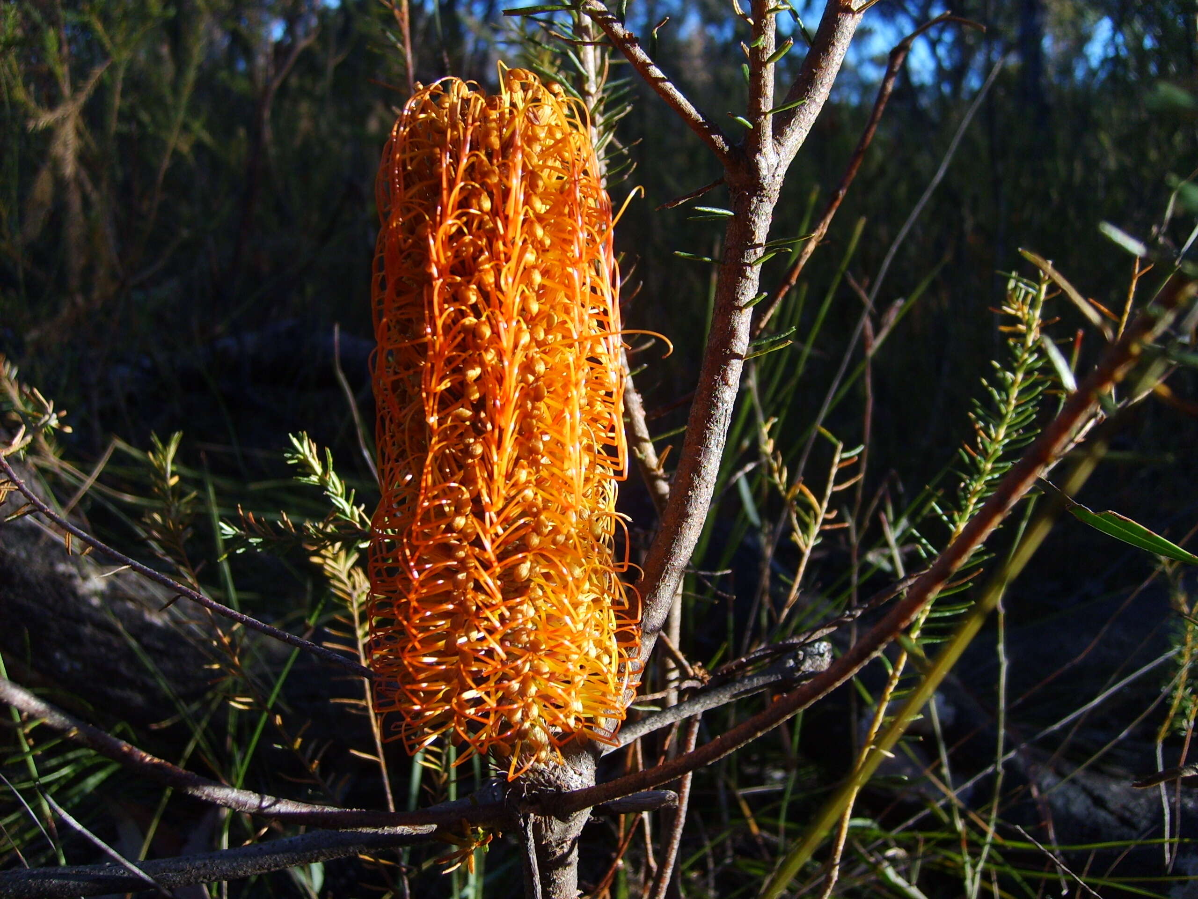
[INFO] camera-nearest of the thin bare twig at (852,165) and the cylindrical flower cone: cylindrical flower cone
[INFO] longest extent of the cylindrical flower cone (metres): 0.167
[INFO] the cylindrical flower cone breadth (metres): 0.058
[INFO] approx. length of the thin bare twig at (852,165) (metres): 0.111
[INFO] the grey bark branch at (732,690) depth value (metres): 0.304
